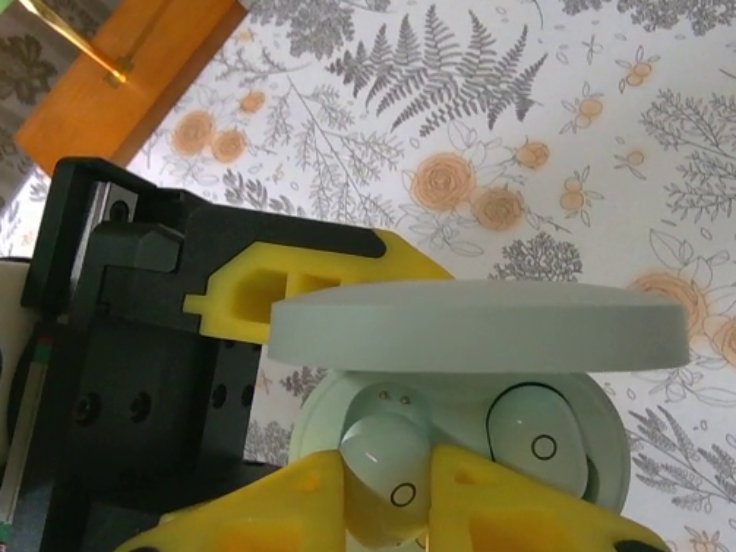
Between the surface at (212, 473) and the surface at (44, 363), the more distant from the lens is the surface at (212, 473).
The surface at (626, 34) lies at roughly 345 millimetres from the camera.
Along the camera's viewing axis, the surface at (250, 511) is 72 millimetres out.
The camera depth at the surface at (281, 25) is 455 millimetres.
